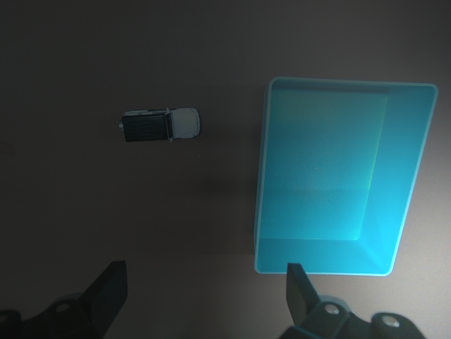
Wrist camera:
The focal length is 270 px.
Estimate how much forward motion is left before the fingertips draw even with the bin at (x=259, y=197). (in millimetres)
278
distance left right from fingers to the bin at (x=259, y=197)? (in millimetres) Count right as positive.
+66
